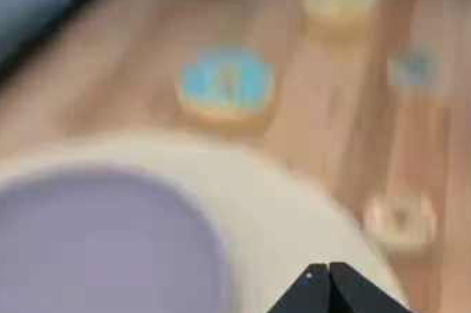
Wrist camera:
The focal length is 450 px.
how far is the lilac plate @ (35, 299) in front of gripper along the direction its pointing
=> Approx. 13.1 cm.
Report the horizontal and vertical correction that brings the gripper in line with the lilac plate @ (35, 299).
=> The move is 15.9 cm to the left and 8.5 cm down.
